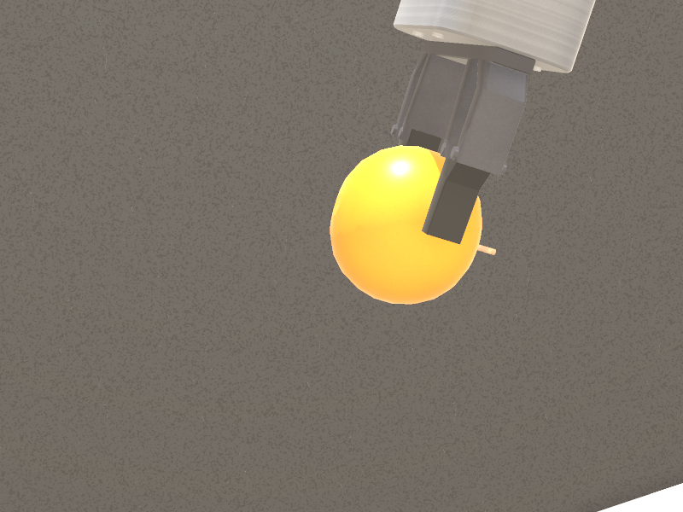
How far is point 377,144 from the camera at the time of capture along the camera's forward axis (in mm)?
2773

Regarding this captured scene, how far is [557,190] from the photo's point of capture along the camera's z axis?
9.260 feet

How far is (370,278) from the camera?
562mm

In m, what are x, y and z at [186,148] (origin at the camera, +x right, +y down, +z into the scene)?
(-0.298, -0.208, 2.737)

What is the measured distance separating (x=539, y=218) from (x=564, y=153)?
138 mm

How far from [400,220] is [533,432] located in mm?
2401

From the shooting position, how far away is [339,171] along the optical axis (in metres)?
2.774

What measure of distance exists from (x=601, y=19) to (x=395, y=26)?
226.1 centimetres

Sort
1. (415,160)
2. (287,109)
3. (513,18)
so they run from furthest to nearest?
(287,109) → (415,160) → (513,18)

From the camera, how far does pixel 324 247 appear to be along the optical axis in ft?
9.164

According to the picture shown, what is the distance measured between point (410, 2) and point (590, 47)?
226.9 cm

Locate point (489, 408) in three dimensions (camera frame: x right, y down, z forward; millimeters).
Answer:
(300, 308, 2876)

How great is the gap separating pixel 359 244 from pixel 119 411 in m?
2.309

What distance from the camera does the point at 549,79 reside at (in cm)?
278.8

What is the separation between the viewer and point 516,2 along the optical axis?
518 millimetres

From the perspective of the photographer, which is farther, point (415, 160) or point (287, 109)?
point (287, 109)

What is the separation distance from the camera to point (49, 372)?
2776 mm

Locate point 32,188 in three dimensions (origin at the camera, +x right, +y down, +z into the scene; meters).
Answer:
(-0.592, -0.130, 2.720)

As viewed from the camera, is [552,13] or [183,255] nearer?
[552,13]

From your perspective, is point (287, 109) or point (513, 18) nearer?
point (513, 18)

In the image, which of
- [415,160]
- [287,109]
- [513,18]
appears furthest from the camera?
[287,109]

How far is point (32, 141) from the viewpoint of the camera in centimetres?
270.7

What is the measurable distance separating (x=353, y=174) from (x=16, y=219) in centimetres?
224.4
